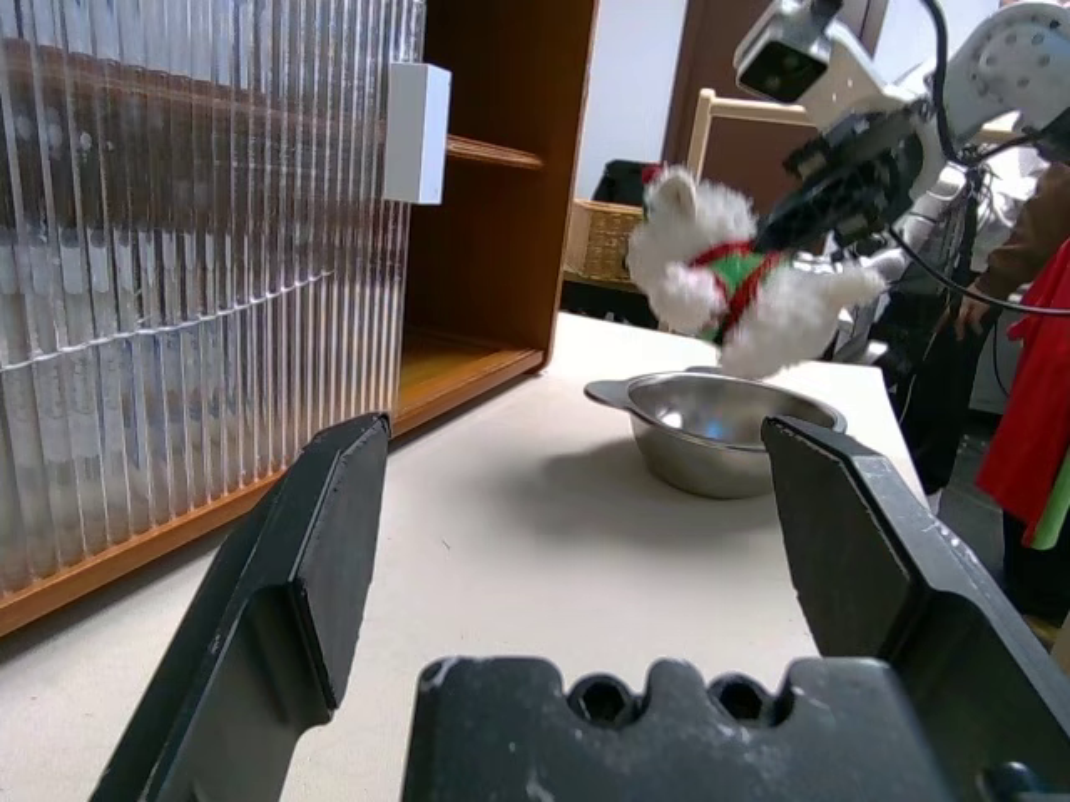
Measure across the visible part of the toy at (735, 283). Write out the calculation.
Real size ≈ 12.1 cm
Opposite edges: (637, 228), (832, 339)
Apparent size = √((832 − 637)² + (339 − 228)²) = 224 px
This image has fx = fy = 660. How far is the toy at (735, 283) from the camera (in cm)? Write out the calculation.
Distance from the camera = focal length × real size / apparent size = 660 × 12.1 / 224 = 35.7 cm
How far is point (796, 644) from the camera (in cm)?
24.8
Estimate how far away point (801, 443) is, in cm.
9.8
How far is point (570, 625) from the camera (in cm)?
24.6
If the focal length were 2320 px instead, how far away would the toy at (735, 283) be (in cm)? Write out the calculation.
Distance from the camera = focal length × real size / apparent size = 2320 × 12.1 / 224 = 125.3 cm
